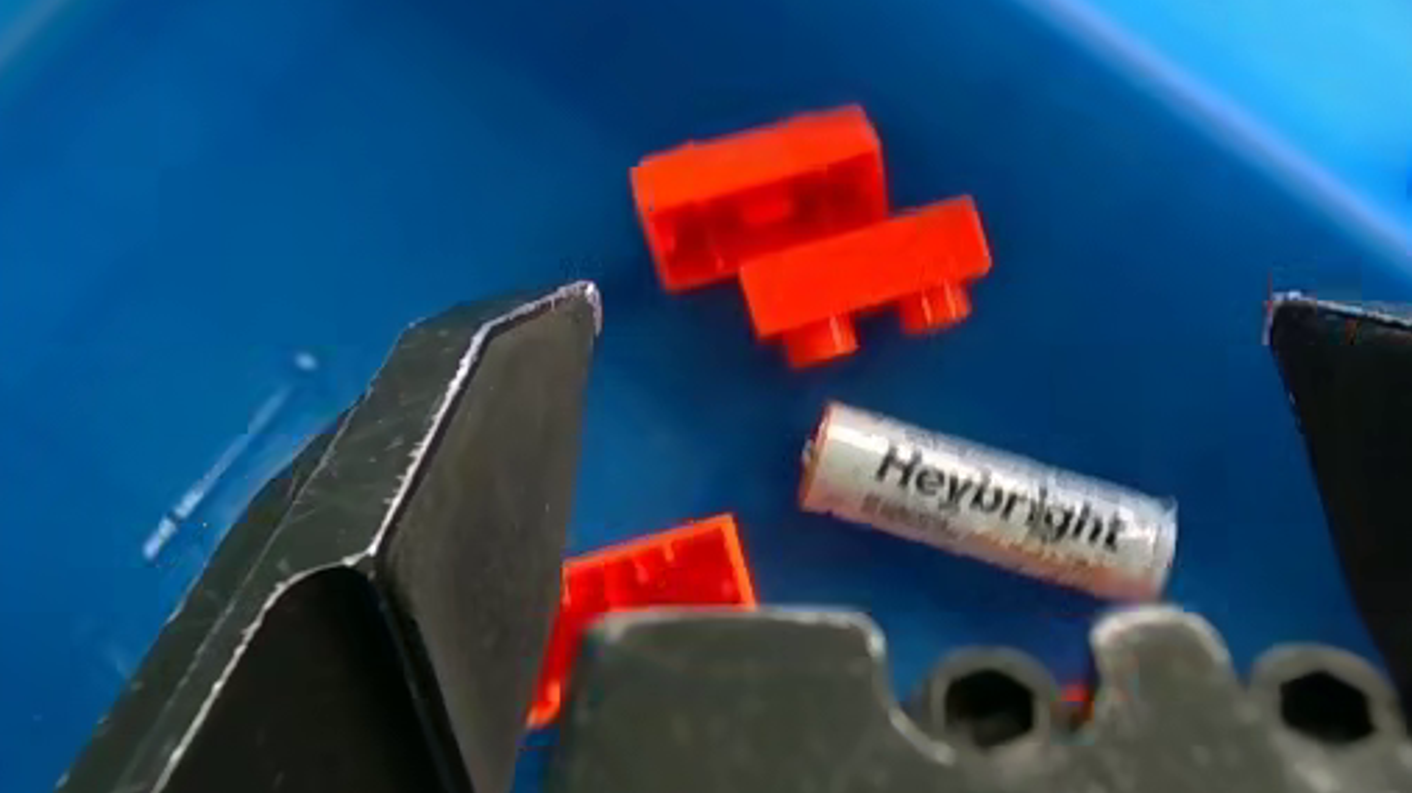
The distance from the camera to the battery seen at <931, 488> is 0.13 metres.
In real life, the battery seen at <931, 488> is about 0.05 metres long.
